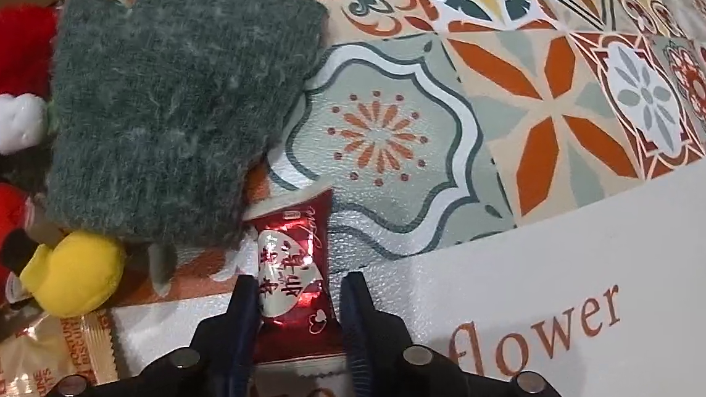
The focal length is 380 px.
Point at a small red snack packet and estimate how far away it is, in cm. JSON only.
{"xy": [300, 325], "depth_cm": 11.2}
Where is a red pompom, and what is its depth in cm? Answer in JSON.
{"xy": [6, 52], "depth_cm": 11.8}
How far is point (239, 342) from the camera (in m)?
0.087
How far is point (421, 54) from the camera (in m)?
0.165
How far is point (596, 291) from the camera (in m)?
0.121
